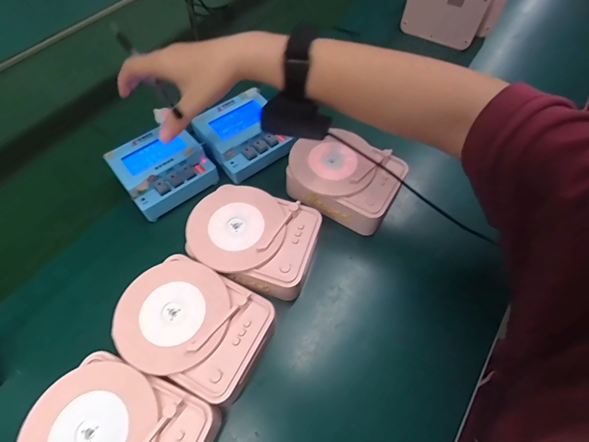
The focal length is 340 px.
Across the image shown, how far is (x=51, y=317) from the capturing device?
419 mm

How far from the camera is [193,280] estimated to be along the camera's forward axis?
32.6cm

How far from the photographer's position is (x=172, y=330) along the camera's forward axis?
29.9 cm

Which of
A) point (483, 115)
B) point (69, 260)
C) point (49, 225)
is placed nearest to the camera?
point (483, 115)

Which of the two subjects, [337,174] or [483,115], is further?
[337,174]

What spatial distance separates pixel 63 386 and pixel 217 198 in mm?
216

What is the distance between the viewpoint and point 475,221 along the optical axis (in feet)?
1.197

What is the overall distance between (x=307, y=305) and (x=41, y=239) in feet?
1.543

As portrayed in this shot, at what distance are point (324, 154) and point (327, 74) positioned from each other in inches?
4.13

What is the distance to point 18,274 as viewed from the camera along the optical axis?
1.734 feet

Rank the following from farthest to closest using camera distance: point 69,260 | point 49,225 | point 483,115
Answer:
point 49,225
point 69,260
point 483,115

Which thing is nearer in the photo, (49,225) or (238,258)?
(238,258)

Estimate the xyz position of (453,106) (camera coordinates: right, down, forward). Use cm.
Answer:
(13.3, -9.5, 28.1)

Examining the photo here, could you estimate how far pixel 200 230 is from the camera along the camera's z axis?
349 millimetres

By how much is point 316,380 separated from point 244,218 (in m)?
0.179

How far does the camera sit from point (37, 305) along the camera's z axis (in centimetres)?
41.2

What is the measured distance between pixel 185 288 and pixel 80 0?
2.452 feet

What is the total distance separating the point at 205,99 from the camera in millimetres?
327

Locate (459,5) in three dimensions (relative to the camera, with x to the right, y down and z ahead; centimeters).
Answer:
(27.0, -35.1, 55.1)

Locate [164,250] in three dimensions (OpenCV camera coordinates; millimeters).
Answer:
(-185, 42, 481)

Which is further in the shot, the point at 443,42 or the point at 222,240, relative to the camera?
the point at 443,42

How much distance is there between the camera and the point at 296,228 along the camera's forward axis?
0.362 metres

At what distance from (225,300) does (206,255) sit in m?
0.052
